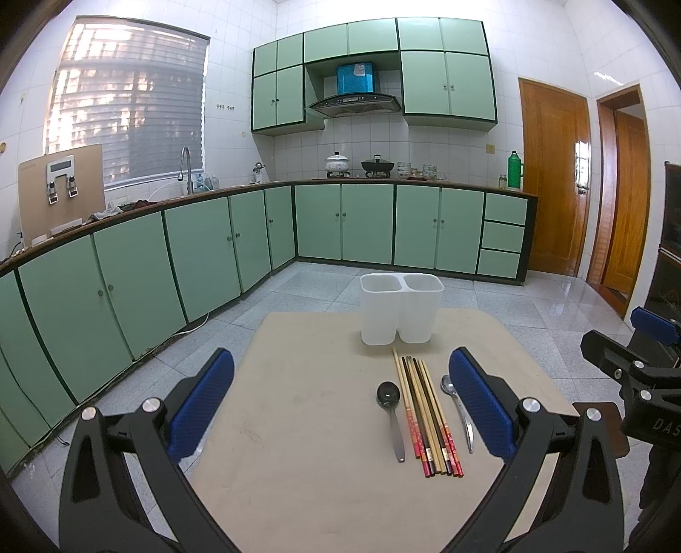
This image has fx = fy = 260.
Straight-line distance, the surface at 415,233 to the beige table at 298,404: 1.9m.
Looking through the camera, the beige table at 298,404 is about 0.4m away.
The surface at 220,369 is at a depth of 0.1m.
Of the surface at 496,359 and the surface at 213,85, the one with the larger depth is the surface at 213,85.
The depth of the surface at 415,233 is 2.1m.
